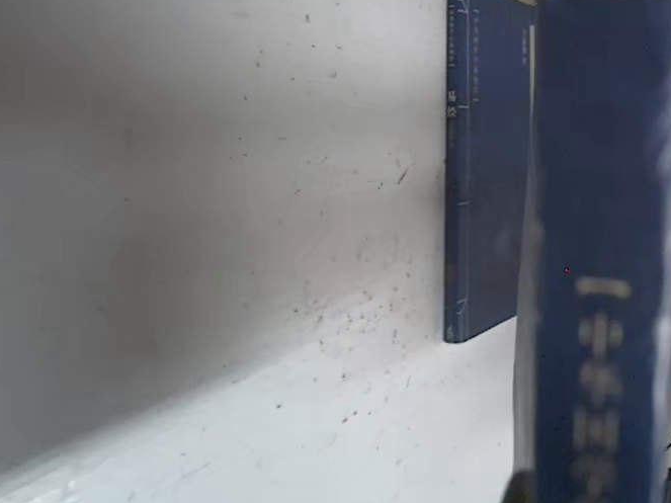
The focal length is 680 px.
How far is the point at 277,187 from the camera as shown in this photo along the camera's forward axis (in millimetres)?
279

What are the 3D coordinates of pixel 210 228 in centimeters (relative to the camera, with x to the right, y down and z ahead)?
(-3.8, -0.9, 25.8)

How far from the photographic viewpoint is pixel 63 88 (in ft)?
0.705

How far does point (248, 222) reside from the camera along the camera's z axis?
0.270m

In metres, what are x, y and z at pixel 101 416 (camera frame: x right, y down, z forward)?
(-0.060, 0.040, 0.239)

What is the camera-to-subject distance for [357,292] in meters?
0.324

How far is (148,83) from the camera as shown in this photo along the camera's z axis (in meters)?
0.234

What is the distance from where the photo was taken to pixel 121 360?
0.241 m

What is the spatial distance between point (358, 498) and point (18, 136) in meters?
0.205

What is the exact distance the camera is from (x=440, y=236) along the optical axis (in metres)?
0.377

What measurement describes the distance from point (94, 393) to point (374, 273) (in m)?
0.129

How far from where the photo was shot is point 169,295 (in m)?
0.250

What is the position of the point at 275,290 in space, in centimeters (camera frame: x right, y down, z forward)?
(-1.8, 1.2, 28.6)

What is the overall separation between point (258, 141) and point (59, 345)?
0.278 ft

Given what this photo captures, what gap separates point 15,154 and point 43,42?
0.028 metres

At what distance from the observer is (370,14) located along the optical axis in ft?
1.023

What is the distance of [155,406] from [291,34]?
0.414ft

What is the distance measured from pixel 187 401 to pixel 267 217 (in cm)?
6.1
